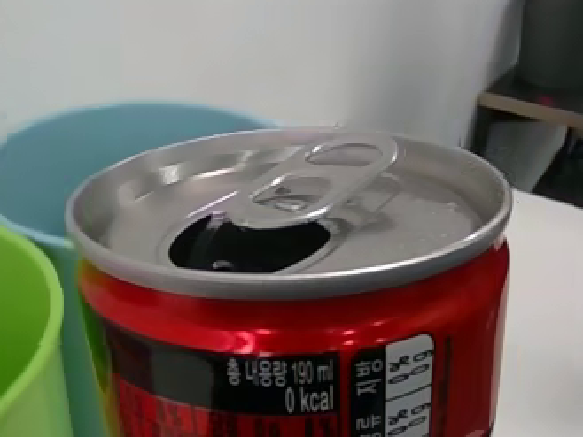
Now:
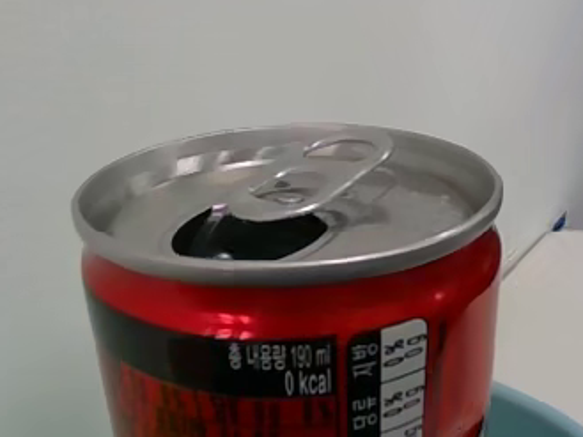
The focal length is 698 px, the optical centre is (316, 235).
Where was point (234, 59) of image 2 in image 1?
out of view
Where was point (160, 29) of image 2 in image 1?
out of view
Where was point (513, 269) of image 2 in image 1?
hidden
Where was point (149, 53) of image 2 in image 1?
out of view
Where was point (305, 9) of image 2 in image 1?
out of view
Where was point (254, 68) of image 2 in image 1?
out of view
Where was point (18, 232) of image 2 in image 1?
out of view
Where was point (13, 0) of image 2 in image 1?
out of view
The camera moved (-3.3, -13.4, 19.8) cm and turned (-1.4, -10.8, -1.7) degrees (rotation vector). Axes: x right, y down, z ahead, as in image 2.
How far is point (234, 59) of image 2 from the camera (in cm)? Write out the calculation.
Match in image 1: out of view, so can't triangulate
Depth by eye: about 29.5 cm
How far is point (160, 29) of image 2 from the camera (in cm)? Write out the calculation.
Match in image 1: out of view, so can't triangulate
Depth by eye: about 26.0 cm
